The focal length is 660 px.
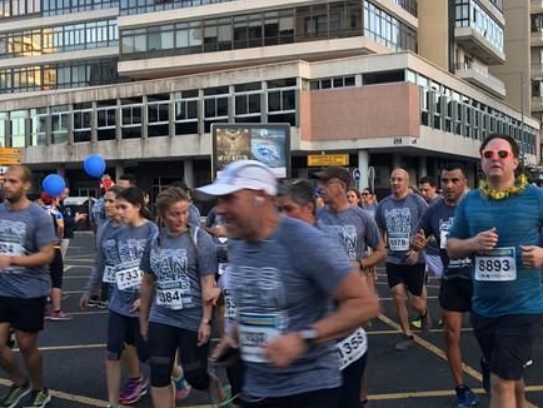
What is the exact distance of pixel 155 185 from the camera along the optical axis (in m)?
44.9

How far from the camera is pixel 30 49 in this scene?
56.3 meters

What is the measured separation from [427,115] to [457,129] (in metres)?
4.84

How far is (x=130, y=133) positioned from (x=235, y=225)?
41.2m

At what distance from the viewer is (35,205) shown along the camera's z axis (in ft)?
18.6

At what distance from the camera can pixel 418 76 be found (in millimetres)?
34258

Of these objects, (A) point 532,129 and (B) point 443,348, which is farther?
(A) point 532,129

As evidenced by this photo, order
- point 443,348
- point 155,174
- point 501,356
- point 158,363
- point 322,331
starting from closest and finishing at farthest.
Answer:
point 322,331 → point 501,356 → point 158,363 → point 443,348 → point 155,174

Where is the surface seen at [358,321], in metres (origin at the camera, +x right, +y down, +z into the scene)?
(0.34, 0.46, 2.58)

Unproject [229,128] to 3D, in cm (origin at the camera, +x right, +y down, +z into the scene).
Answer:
(-136, -249, 2173)

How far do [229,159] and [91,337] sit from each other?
44.7 feet

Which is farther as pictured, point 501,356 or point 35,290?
point 35,290

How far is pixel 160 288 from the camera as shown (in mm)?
4785

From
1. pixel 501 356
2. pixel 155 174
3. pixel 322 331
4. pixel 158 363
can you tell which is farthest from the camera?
pixel 155 174

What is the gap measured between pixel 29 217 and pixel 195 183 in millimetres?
36244

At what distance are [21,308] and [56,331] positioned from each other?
392cm

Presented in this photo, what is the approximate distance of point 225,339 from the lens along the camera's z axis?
3038 millimetres

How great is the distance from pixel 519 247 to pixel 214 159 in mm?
17854

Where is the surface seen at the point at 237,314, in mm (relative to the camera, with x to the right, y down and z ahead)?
(-145, 475, 2851)

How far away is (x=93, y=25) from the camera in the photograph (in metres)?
52.5

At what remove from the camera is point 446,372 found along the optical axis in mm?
6562

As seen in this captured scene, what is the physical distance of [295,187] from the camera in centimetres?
473
